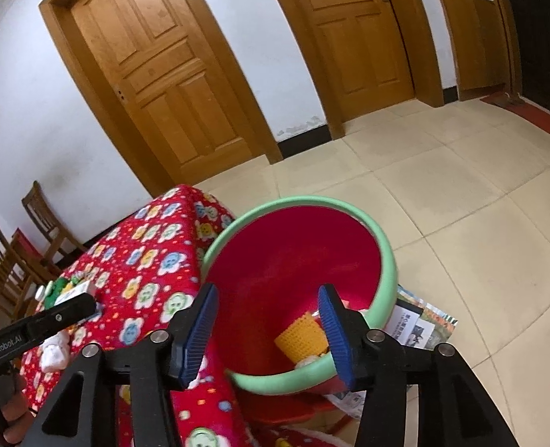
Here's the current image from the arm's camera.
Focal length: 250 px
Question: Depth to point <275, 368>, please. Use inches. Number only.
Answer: 14.2

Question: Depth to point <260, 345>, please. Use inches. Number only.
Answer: 14.6

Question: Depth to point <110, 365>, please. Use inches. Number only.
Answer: 2.3

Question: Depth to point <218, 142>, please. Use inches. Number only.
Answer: 66.0

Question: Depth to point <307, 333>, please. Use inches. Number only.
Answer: 15.8

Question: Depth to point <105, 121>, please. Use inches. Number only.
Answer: 49.1

